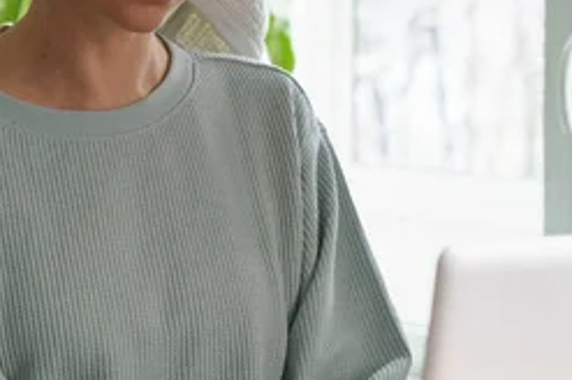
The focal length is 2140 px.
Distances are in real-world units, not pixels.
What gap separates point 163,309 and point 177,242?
62 millimetres

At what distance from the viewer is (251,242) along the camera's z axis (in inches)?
71.5

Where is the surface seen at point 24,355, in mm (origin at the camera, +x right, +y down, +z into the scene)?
(-208, 132, 1703)

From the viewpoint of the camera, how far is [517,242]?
1174 mm

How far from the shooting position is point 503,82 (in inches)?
135

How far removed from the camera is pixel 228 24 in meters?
1.97

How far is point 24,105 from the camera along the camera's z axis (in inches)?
69.6

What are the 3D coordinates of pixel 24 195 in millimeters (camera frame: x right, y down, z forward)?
(-213, 5, 1736)

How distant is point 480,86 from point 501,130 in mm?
83

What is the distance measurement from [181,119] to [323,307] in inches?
7.9

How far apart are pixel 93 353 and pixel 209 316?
0.11 metres

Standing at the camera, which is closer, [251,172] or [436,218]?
[251,172]

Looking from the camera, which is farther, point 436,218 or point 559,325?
point 436,218

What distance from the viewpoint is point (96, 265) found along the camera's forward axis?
1.74 meters

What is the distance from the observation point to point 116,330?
1725 mm

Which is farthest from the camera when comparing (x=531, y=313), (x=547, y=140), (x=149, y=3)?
(x=547, y=140)

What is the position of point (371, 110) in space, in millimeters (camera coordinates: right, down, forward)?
(148, -139, 3718)

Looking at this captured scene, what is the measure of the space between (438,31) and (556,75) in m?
0.72

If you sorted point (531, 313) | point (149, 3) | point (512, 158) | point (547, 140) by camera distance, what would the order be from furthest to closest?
point (512, 158)
point (547, 140)
point (149, 3)
point (531, 313)

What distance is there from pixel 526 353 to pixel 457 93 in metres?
2.38

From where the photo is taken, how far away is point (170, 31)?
201 centimetres

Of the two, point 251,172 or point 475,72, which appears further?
point 475,72

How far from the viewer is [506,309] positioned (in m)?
1.16
